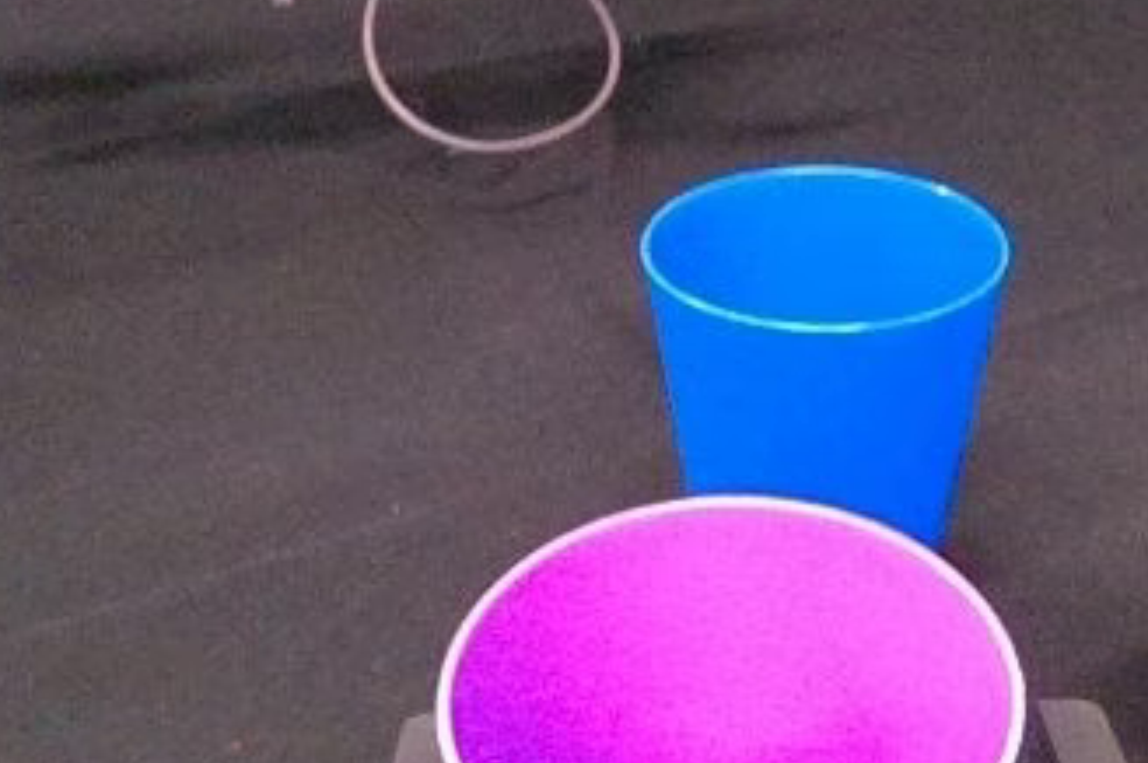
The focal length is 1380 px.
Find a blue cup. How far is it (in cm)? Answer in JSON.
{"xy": [764, 327], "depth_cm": 21.7}
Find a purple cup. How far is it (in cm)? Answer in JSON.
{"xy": [733, 712], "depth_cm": 19.2}
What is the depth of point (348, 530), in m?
0.31
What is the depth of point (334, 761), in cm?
25.0
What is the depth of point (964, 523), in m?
0.30
